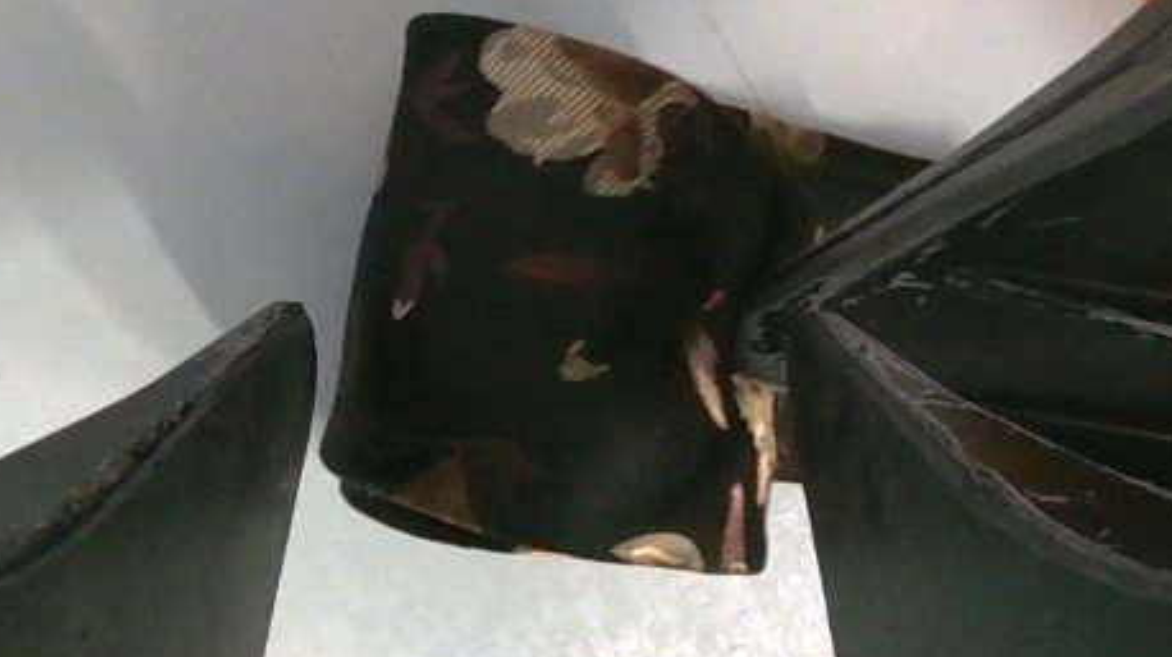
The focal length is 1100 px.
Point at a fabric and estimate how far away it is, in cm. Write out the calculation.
Pixel: (594, 203)
Edge pixels: (515, 551), (673, 78)
Apparent span = sqrt((673 - 515)^2 + (551 - 78)^2) = 499 px
Actual span ≈ 6.6 cm
Depth = focal length * actual span / apparent span = 1100 * 6.6 / 499 = 14.5 cm
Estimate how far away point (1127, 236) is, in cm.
14.7
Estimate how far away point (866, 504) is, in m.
0.110
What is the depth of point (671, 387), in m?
0.149
